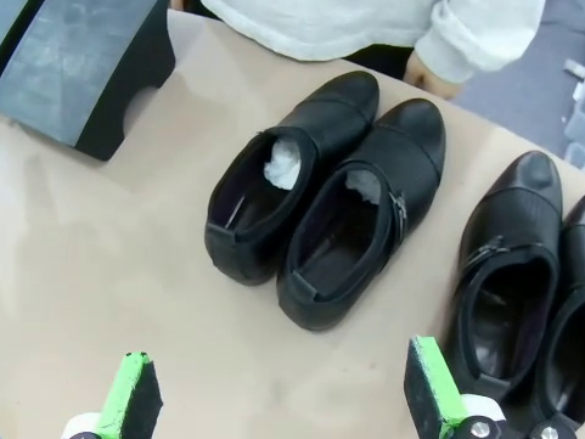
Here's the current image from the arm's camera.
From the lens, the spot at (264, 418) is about 37 centimetres away.
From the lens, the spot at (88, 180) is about 49 centimetres away.
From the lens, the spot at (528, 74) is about 157 centimetres away.
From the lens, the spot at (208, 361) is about 39 centimetres away.
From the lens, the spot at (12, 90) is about 49 centimetres away.
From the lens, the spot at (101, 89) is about 45 centimetres away.
